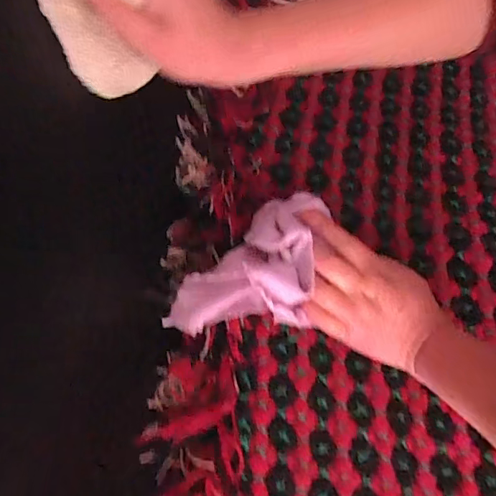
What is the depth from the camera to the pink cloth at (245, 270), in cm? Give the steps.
Opposite edges: (162, 324), (309, 324)
Actual size across the view: about 13.4 cm
Apparent size = 309 - 162 = 147 px
Focal length: about 440 px
Depth = focal length * actual size / apparent size = 440 * 13.4 / 147 = 40.1 cm
